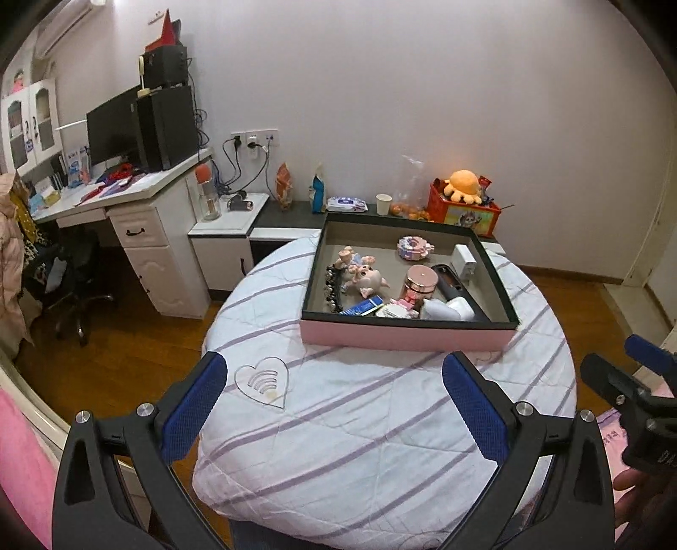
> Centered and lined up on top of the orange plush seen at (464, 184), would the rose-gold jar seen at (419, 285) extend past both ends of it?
no
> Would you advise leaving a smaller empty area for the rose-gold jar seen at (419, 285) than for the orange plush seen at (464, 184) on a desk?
yes
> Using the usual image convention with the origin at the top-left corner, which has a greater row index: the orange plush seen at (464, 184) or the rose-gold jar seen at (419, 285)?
the rose-gold jar
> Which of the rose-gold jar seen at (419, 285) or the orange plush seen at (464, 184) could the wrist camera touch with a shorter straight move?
the rose-gold jar
